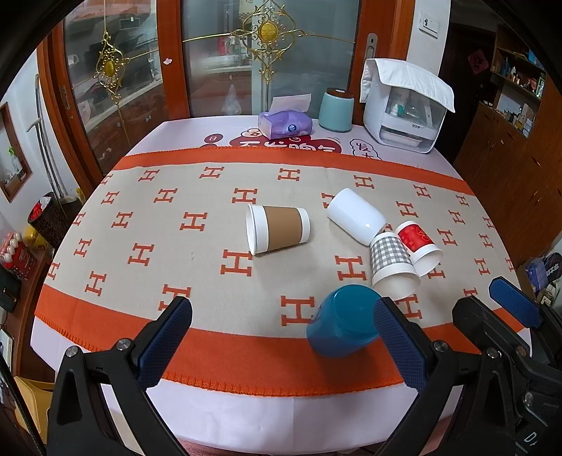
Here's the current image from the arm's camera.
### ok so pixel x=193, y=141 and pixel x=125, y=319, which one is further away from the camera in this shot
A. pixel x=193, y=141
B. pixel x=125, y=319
A.

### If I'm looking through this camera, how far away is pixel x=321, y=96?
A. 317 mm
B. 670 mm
B.

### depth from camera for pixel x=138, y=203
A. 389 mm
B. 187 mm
A.

